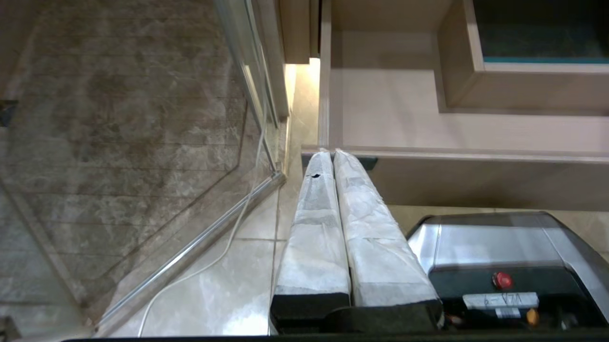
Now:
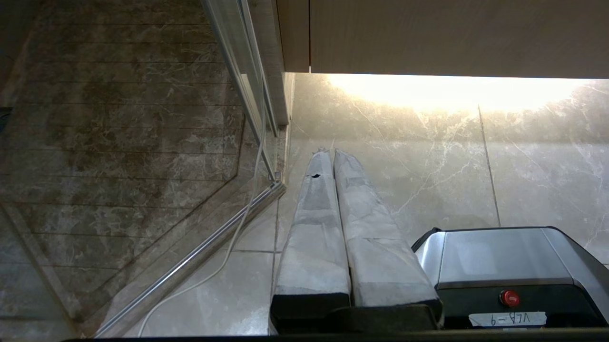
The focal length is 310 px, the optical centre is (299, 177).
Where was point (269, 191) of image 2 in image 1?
[269, 180]
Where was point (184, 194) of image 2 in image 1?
[187, 184]
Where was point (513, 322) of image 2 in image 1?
[505, 302]
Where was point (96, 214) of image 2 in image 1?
[101, 203]
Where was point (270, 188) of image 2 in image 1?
[271, 177]
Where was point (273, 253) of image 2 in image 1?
[274, 242]
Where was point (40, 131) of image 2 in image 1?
[46, 123]
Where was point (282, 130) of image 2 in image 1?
[283, 121]
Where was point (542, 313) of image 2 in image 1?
[533, 294]
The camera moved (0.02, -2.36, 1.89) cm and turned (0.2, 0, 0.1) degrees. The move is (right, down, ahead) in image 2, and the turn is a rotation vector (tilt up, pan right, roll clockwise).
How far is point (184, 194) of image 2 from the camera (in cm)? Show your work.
Match in image 1: (187, 184)
Lens distortion: small
Corrected for the turn = (187, 184) rotated by (-0.2, 0, -0.1) degrees = (187, 185)
Disparity in y = 185 − 194 = -9 px, too small to triangulate
Estimated depth ≈ 82.6 cm
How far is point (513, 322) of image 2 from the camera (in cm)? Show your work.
Match in image 1: (505, 302)
Lens distortion: small
Corrected for the turn = (505, 302) rotated by (-0.2, 0, -0.1) degrees = (506, 303)
Disparity in y = 303 − 322 = -19 px
Pixels from centre = 303 − 177 = 126 px
Depth = (focal length × move down − pixels from centre × move ahead) ÷ disparity = (310 × (-2.36) − 126 × 1.89) ÷ (-19) = (-731.6 − 238.14) ÷ (-19) = -969.74 ÷ (-19) = 51.0 cm
